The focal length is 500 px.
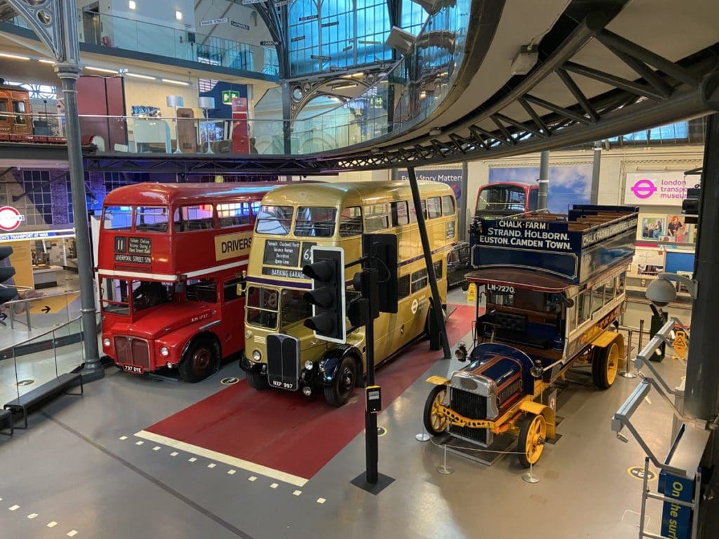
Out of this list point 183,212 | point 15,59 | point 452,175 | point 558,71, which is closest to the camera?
point 558,71

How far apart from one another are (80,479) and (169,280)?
3887 millimetres

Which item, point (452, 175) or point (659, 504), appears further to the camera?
point (452, 175)

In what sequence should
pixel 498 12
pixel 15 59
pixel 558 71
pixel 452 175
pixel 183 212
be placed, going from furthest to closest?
pixel 452 175 → pixel 15 59 → pixel 183 212 → pixel 558 71 → pixel 498 12

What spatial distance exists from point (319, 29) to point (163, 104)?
843cm

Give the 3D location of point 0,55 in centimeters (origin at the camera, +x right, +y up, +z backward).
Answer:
(-1204, 719, -1688)

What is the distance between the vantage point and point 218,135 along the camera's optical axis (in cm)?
1603

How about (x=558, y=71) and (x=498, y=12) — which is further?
(x=558, y=71)

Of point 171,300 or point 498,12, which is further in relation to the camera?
point 171,300

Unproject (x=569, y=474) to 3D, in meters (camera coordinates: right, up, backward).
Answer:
(2.85, -2.78, -6.84)

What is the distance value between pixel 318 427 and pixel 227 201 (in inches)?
219

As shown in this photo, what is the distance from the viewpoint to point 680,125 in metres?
14.5

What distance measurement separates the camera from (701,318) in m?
4.70

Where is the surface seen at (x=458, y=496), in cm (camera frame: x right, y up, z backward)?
(126, -289, -641)

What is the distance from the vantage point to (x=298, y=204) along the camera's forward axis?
9461mm

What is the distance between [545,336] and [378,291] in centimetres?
349

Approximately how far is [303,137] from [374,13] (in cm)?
1081

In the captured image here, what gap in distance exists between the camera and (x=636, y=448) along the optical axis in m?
7.45

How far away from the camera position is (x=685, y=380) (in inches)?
194

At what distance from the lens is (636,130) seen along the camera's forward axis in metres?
4.51

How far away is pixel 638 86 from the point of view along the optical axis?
3770mm

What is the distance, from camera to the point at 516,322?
830 centimetres

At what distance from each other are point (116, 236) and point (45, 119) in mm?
5149
